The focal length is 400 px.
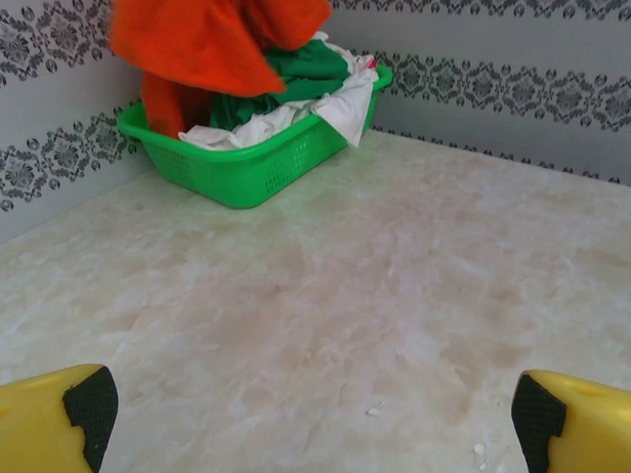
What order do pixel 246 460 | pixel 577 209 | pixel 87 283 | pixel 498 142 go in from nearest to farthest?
pixel 246 460, pixel 87 283, pixel 577 209, pixel 498 142

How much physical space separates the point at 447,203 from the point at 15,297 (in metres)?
0.496

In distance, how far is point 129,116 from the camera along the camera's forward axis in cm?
54.9

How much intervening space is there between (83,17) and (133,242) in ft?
0.934

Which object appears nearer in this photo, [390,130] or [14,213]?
[14,213]

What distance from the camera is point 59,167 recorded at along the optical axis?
521 mm

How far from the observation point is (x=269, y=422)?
0.952ft

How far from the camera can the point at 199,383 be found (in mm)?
319

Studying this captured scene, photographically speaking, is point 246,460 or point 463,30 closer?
point 246,460

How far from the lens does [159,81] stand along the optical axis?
0.468 metres

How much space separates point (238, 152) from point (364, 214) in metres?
0.166

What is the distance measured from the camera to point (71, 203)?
54.4 centimetres

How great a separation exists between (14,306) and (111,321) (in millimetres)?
115

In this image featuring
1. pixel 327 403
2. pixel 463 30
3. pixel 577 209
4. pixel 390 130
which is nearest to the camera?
pixel 327 403

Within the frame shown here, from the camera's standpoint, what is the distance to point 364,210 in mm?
500

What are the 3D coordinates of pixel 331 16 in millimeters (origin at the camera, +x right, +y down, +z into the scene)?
(28, -387, 710)

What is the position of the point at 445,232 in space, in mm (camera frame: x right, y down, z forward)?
(145, -4, 453)

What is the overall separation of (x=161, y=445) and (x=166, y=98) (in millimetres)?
377

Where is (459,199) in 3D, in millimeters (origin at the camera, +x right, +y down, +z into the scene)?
(180, -47, 505)

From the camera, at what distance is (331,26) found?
720mm

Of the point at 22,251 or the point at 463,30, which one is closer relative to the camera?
the point at 22,251

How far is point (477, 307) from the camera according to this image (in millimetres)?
364

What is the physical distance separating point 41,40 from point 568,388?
0.592 metres
